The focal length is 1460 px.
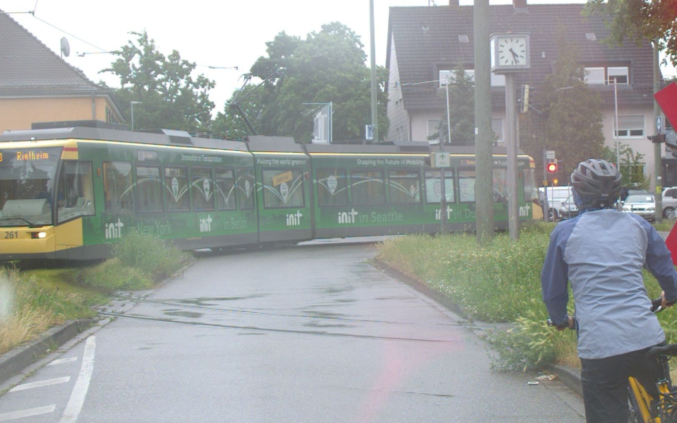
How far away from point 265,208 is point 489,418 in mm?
33671

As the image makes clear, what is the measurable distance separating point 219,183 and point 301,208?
585 centimetres

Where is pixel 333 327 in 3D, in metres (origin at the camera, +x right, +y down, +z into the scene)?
(-0.06, 1.30, 16.54)

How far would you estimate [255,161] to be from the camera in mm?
42825

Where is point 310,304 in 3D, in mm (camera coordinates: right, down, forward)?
(-396, 1292, 20426)

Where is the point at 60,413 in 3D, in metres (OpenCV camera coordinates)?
(-1.72, 1.24, 9.05)

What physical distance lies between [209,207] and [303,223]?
668cm

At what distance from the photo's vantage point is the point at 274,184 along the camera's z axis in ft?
145

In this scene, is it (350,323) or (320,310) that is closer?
(350,323)

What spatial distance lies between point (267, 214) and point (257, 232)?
40.2 inches

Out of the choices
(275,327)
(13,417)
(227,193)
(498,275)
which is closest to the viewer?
(13,417)

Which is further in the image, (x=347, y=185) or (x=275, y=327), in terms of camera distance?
(x=347, y=185)

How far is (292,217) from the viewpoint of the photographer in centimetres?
4499

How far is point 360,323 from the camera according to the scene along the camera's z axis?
56.6 ft

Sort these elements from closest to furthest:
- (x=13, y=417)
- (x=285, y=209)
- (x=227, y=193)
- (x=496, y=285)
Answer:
(x=13, y=417) → (x=496, y=285) → (x=227, y=193) → (x=285, y=209)

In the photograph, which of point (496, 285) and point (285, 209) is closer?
point (496, 285)

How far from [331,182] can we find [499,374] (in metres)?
35.1

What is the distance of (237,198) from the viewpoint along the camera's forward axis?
40733 millimetres

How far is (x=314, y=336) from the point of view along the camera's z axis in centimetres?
1557

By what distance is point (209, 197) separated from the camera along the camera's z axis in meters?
39.3

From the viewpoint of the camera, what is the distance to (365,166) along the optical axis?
4794cm

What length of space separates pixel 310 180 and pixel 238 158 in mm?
4939

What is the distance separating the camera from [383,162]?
48681 mm
